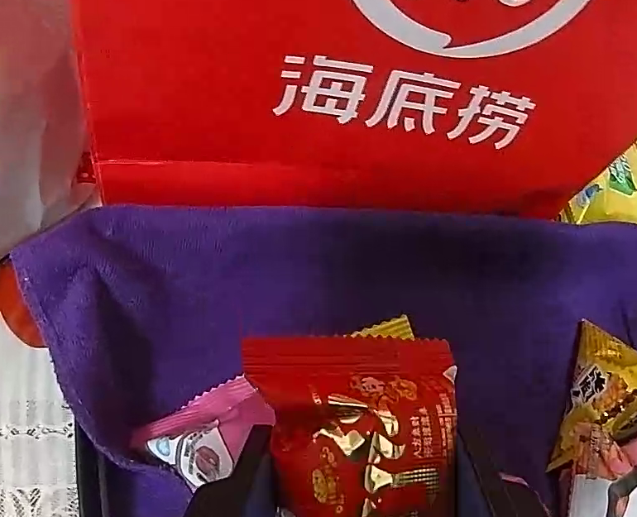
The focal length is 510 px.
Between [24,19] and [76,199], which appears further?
[76,199]

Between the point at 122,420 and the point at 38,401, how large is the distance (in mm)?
51

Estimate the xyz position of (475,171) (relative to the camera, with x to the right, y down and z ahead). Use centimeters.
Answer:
(6.5, -3.7, 20.5)

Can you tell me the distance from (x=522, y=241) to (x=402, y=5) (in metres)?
0.138

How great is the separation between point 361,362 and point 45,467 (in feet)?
0.442

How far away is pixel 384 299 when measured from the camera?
223 millimetres

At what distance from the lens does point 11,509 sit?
147 millimetres

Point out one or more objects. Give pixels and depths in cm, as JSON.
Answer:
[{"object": "red snack packet", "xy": [366, 465], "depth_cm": 9.5}, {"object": "purple cloth", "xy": [175, 316], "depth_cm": 19.5}]

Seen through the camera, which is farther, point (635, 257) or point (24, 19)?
point (635, 257)

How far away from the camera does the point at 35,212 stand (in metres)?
0.191

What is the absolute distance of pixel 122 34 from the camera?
5.24 inches

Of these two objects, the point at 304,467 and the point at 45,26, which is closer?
the point at 304,467

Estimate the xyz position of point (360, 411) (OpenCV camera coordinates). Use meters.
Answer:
(0.008, 0.031, 0.098)

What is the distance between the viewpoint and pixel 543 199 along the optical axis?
22.6 centimetres

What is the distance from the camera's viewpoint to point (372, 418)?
0.097 meters

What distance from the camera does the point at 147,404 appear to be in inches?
6.84

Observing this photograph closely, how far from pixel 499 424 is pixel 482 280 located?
0.232ft

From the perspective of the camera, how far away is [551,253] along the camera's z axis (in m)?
0.241
